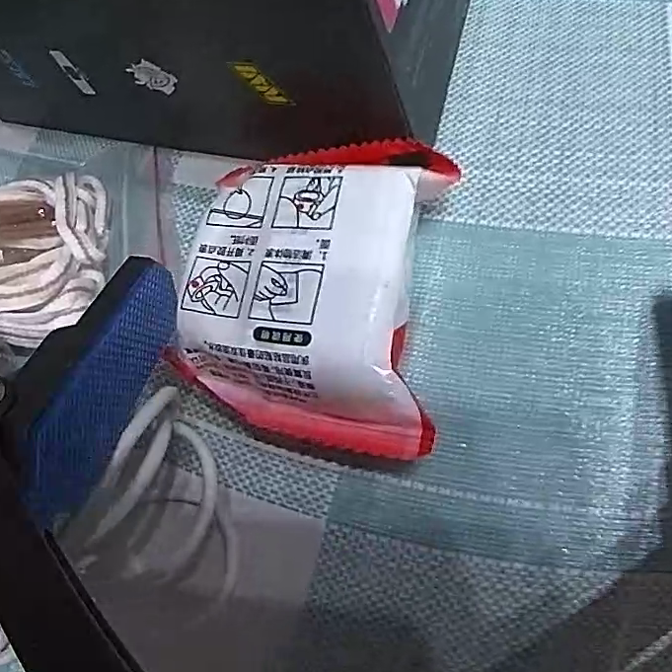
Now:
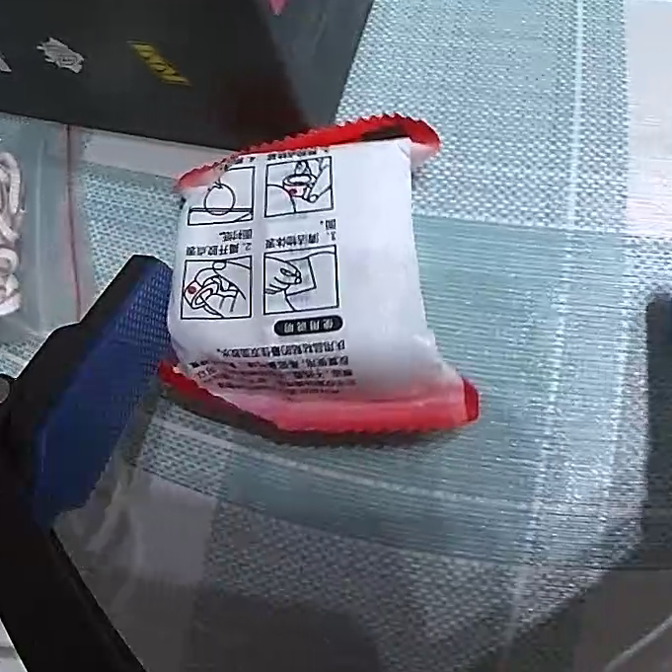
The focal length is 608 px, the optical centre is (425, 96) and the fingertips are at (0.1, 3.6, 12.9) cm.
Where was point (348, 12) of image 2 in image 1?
[445, 28]
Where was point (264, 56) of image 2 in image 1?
[377, 74]
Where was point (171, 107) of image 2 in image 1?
[271, 127]
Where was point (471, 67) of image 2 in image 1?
[568, 81]
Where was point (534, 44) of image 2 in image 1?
[628, 56]
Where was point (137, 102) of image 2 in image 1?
[234, 123]
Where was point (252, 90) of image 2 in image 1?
[362, 107]
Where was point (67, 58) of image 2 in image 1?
[159, 80]
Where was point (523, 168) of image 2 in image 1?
[627, 180]
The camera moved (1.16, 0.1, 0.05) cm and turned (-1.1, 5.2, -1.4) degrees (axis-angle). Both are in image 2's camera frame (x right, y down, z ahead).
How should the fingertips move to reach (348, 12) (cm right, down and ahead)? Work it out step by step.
Same point in image 1: (445, 28)
Lens distortion: small
Without the rotation = (445, 28) rotated by (1.1, -5.2, 1.4) degrees = (392, 16)
Disparity in x = 392 - 348 = 44 px
Pixels from centre = 392 - 425 = -33 px
Depth = (focal length · move right - pixels from centre · move ahead) / disparity = (608 · 1.16 - (-33) · 0.05) / 44 = (705.28 - (-1.65)) / 44 = 706.93 / 44 = 16.1 cm
Right of the camera = (x - centre x) · depth / focal length = (348 - 425) · 16.1 / 608 = -2.0 cm
Down from the camera = (y - centre y) · depth / focal length = (12 - 96) · 16.1 / 608 = -2.2 cm
From the fingertips = (right, down, depth) - fingertips = (-2.0, -2.2, 16.1) - (0.1, 3.6, 12.9) = (-2.1, -5.8, 3.2) cm
Would the fingertips close on that exact spot? no
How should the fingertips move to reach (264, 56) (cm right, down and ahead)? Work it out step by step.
Same point in image 1: (377, 74)
Lens distortion: small
Without the rotation = (377, 74) rotated by (1.1, -5.2, 1.4) degrees = (322, 60)
Disparity in x = 322 - 264 = 58 px
Pixels from centre = 322 - 425 = -103 px
Depth = (focal length · move right - pixels from centre · move ahead) / disparity = (608 · 1.16 - (-103) · 0.05) / 58 = (705.28 - (-5.15)) / 58 = 710.43 / 58 = 12.2 cm
Right of the camera = (x - centre x) · depth / focal length = (264 - 425) · 12.2 / 608 = -3.2 cm
Down from the camera = (y - centre y) · depth / focal length = (56 - 96) · 12.2 / 608 = -0.8 cm
From the fingertips = (right, down, depth) - fingertips = (-3.2, -0.8, 12.2) - (0.1, 3.6, 12.9) = (-3.3, -4.4, -0.7) cm
Would the fingertips close on that exact spot? no
